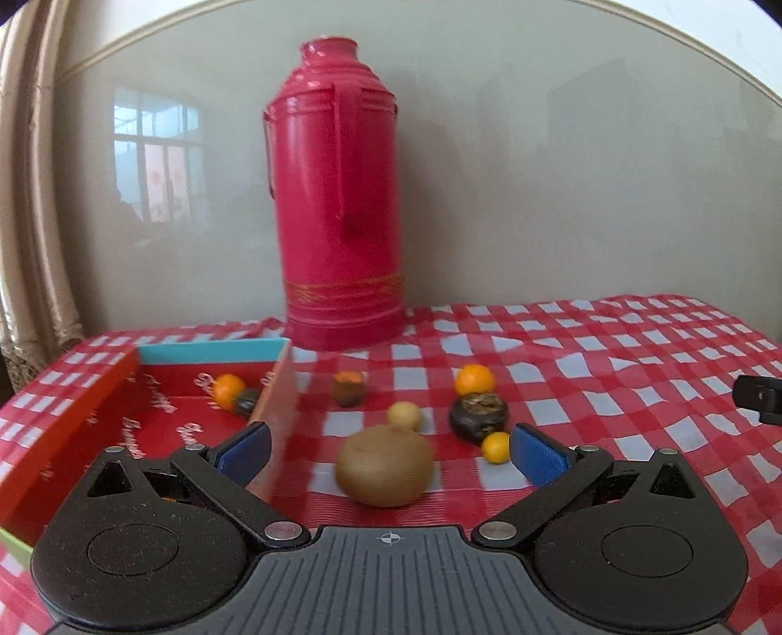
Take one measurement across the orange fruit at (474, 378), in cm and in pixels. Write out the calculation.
Real span ≈ 3.2 cm
Edges: (455, 381), (493, 376)
Span in the image = √((493 - 455)² + (381 - 376)²) = 38 px
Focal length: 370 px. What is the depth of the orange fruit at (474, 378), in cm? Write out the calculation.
Depth = focal length × real span / span in the image = 370 × 3.2 / 38 = 31.2 cm
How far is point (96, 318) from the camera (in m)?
0.541
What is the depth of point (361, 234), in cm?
36.0
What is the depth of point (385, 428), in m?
0.213
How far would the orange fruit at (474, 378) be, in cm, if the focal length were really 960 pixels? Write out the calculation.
Depth = focal length × real span / span in the image = 960 × 3.2 / 38 = 80.8 cm
